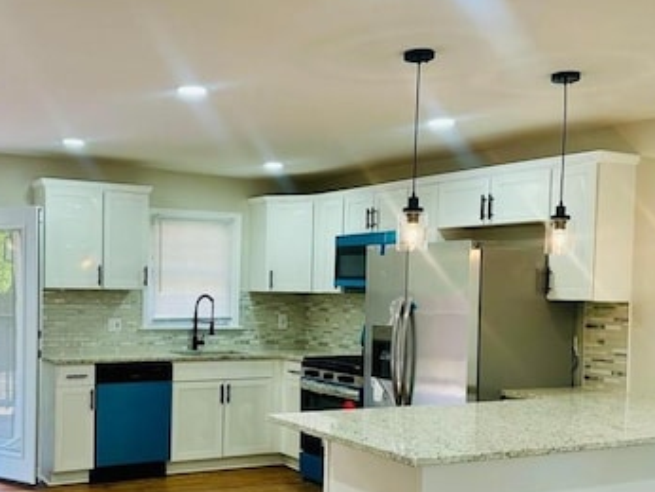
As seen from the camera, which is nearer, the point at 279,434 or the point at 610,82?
the point at 610,82

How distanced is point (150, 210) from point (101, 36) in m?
3.44

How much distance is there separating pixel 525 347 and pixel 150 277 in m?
3.12

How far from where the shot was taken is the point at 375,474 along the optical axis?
10.5 ft

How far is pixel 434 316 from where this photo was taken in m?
4.83

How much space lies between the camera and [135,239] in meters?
6.19

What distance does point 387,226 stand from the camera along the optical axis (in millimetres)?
6022

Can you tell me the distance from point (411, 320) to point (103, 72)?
7.55ft

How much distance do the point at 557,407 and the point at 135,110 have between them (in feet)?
8.58

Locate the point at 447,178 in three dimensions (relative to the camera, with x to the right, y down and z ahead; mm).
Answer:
(744, -415, 5458)

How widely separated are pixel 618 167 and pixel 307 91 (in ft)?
5.70

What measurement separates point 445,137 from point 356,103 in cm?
110

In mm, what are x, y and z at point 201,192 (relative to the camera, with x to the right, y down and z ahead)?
(-1047, -446, 6867)

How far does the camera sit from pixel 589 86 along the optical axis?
4.00m

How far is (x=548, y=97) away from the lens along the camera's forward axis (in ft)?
13.8

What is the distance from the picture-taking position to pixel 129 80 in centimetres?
379

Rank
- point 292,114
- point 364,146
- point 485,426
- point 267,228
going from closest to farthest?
point 485,426 → point 292,114 → point 364,146 → point 267,228

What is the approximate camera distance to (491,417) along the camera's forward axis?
145 inches

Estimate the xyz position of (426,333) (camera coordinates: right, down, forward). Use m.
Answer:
(0.56, 0.51, 4.86)

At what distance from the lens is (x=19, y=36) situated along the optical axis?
3107 mm

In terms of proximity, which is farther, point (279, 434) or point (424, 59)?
point (279, 434)

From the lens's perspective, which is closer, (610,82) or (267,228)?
(610,82)

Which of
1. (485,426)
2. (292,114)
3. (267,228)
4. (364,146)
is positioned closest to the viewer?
(485,426)
